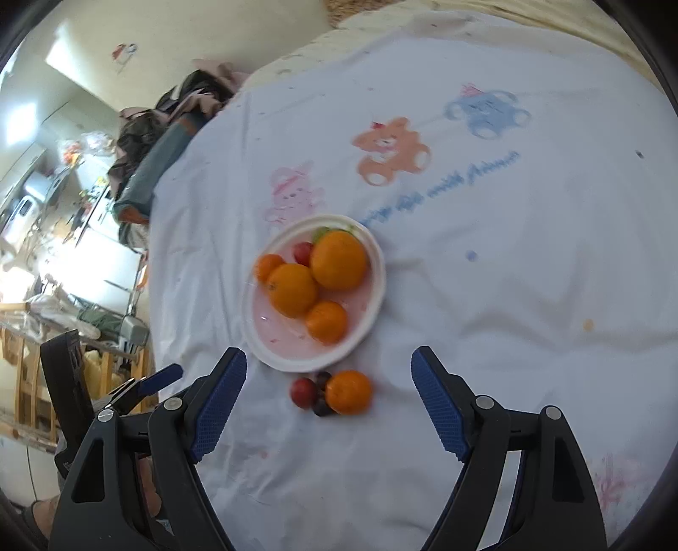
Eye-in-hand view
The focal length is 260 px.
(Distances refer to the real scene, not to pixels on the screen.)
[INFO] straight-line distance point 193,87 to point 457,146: 50.7 inches.
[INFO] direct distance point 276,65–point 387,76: 22.0 inches.
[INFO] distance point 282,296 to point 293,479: 8.0 inches.
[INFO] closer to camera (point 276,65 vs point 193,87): Point 276,65.
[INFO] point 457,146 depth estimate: 10.5 inches.
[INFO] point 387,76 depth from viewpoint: 15.6 inches.
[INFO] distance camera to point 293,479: 8.5 inches.
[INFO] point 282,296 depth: 11.0 inches.
